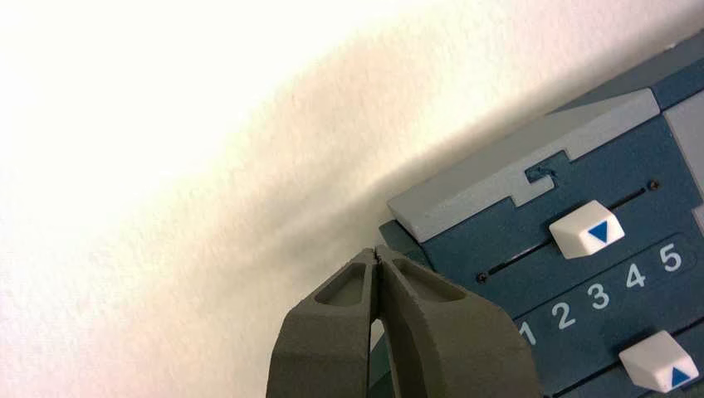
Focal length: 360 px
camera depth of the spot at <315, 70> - 0.201 m
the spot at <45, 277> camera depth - 0.209 m
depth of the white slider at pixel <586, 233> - 0.137 m
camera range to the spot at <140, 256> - 0.209 m
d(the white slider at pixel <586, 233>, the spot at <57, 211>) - 0.268 m
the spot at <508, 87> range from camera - 0.205 m
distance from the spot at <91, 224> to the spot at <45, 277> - 0.043 m
